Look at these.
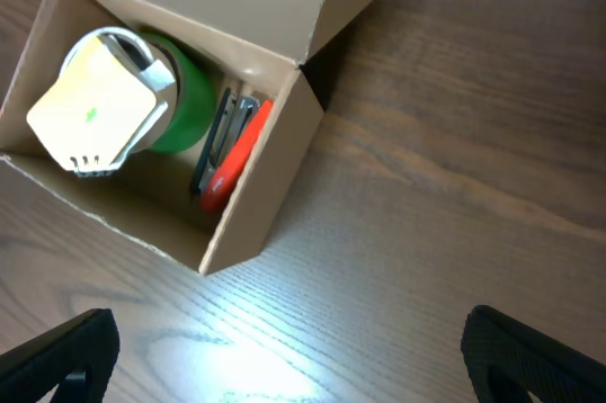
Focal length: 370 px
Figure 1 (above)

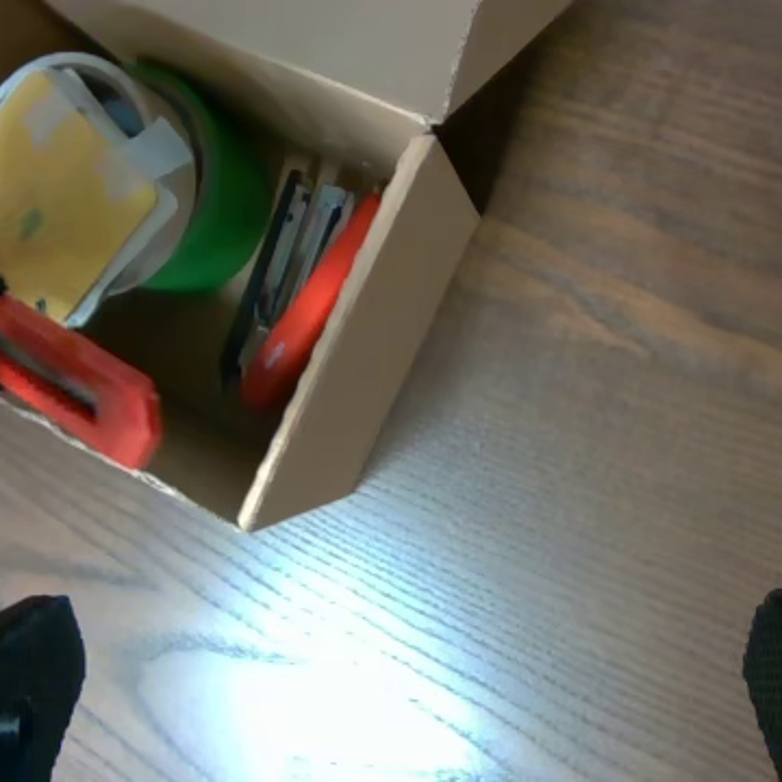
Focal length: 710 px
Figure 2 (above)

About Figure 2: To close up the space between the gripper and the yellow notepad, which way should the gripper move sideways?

Left.

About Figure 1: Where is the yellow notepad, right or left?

Left.

